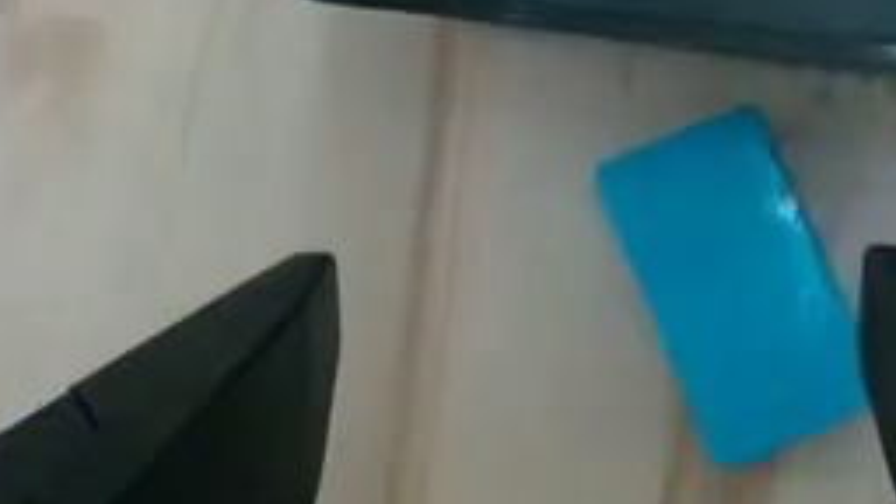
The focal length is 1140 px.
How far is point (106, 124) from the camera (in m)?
0.261
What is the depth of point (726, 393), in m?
0.212
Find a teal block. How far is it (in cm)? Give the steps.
Position in the image: (733, 285)
Opposite edges: (678, 132), (802, 440)
Span in pixels = √((802 − 678)² + (440 − 132)²) = 332 px
Real span ≈ 6.2 cm
Distance from the camera = focal length × real span / span in pixels = 1140 × 6.2 / 332 = 21.3 cm
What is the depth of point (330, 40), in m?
0.256
